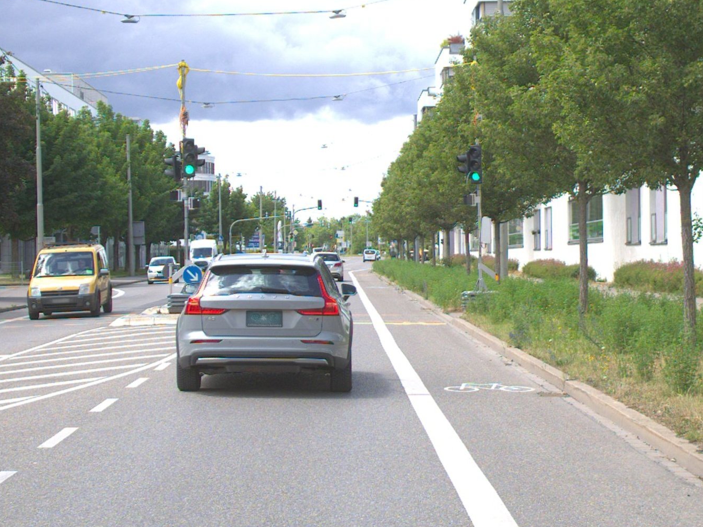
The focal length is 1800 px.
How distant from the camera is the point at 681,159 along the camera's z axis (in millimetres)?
21804

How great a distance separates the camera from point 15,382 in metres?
20.6

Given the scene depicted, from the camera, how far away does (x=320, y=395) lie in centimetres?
1876

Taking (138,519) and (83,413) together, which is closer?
(138,519)

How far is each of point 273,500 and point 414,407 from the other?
20.9 feet

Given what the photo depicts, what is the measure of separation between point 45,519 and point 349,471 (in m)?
2.89

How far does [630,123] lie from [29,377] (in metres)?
7.87

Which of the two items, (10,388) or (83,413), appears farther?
(10,388)

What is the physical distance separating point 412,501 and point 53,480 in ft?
8.20

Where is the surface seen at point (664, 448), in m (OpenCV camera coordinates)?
(2.43, 1.43, 13.99)

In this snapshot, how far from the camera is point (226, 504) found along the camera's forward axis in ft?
35.6

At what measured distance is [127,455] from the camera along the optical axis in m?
13.2

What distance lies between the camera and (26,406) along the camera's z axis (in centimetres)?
1743

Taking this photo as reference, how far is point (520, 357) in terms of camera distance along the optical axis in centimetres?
2535

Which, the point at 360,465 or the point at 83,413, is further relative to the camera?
the point at 83,413

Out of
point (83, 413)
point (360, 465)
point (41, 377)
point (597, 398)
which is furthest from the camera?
point (41, 377)

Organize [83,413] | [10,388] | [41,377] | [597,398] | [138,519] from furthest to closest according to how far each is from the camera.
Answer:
[41,377] > [10,388] > [597,398] > [83,413] > [138,519]

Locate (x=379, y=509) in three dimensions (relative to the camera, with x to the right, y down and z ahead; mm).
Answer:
(168, 1456, 10740)

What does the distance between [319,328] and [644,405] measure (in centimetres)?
345

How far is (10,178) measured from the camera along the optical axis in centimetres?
6428

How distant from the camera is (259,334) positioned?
17890 millimetres

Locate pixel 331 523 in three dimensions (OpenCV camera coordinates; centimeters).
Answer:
(-11, 145, 1010)

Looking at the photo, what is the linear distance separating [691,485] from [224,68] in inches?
1285
